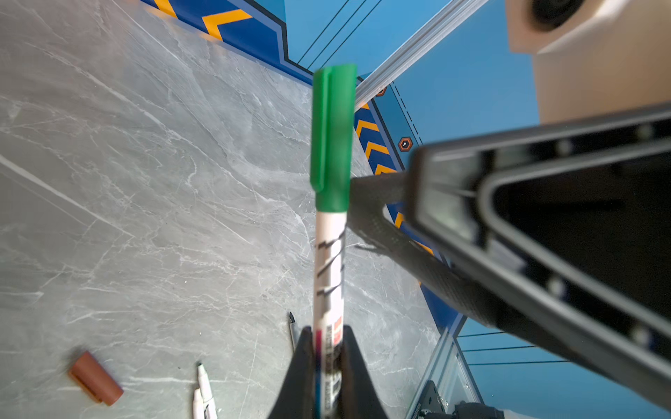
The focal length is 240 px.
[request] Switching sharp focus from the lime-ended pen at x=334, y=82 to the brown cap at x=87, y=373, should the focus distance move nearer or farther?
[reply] farther
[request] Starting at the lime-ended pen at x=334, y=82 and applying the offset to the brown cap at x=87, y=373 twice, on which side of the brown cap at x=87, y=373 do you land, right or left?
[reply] left
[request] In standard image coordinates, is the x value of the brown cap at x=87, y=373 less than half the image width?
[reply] yes
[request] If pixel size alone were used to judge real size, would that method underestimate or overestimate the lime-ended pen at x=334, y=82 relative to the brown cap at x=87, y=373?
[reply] overestimate
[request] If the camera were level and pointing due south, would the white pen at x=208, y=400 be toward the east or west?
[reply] east
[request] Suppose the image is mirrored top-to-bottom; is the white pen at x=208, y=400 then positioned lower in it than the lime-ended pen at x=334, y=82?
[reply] no
